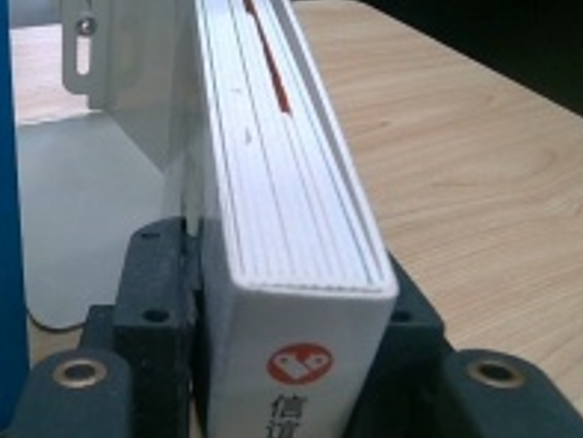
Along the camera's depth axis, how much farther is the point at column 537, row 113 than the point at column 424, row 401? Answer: 14.1 inches
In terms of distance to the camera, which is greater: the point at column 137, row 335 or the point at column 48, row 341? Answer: The point at column 48, row 341
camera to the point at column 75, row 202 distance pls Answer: 10.3 inches
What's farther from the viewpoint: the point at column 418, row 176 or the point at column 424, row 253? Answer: The point at column 418, row 176
